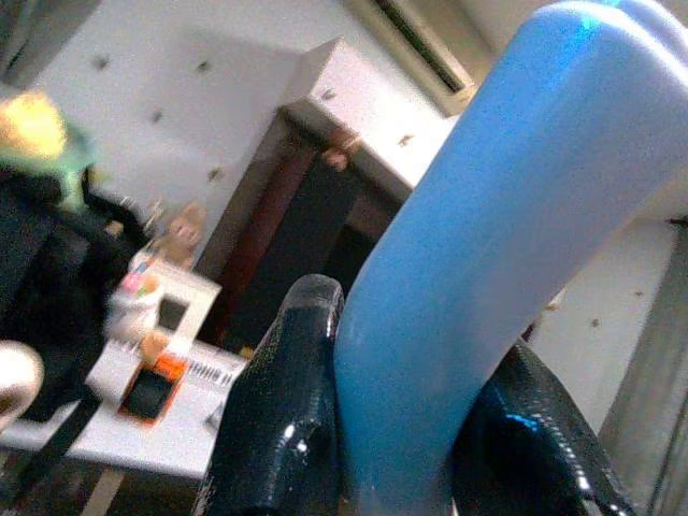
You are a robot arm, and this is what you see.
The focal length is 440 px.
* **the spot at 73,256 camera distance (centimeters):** 47
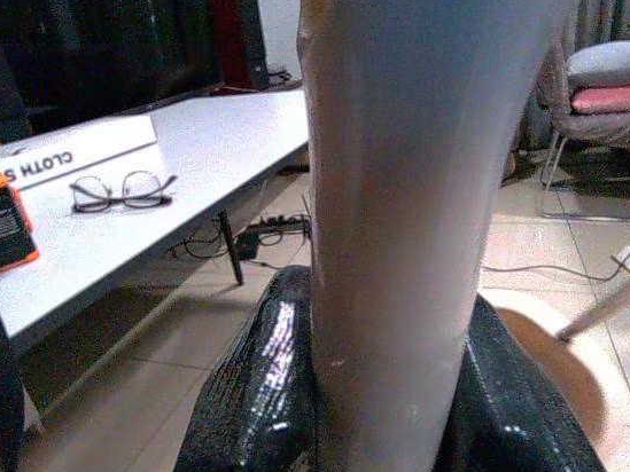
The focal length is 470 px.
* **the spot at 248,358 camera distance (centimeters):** 6
